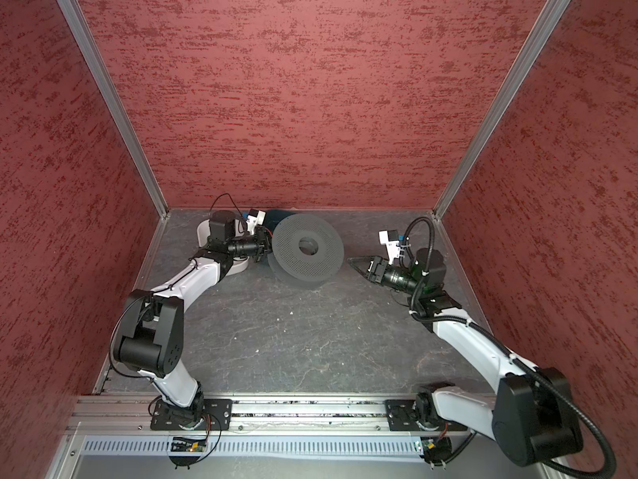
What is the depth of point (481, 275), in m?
1.010
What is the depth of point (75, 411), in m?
0.775
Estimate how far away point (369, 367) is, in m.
0.843
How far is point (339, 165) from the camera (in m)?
1.083
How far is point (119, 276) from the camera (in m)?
0.969
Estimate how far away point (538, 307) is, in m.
0.780
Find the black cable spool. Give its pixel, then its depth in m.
(306, 255), 0.744 m
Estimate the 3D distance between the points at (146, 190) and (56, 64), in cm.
51.2
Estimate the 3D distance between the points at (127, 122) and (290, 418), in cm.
103.6
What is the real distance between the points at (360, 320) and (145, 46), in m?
1.017
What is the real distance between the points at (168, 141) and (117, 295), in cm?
55.7
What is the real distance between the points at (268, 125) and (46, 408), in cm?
96.7
